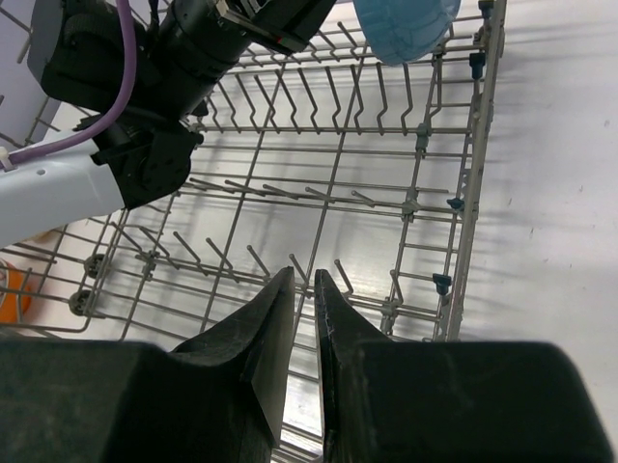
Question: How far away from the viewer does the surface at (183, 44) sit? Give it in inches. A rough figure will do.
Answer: 11 inches.

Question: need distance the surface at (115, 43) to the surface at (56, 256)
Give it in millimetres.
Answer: 432 millimetres.

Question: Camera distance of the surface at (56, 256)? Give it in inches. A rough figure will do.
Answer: 22 inches.

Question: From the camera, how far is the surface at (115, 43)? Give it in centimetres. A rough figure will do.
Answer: 25 centimetres.

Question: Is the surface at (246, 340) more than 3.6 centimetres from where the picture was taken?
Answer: Yep.

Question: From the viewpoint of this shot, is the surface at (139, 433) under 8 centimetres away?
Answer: Yep.

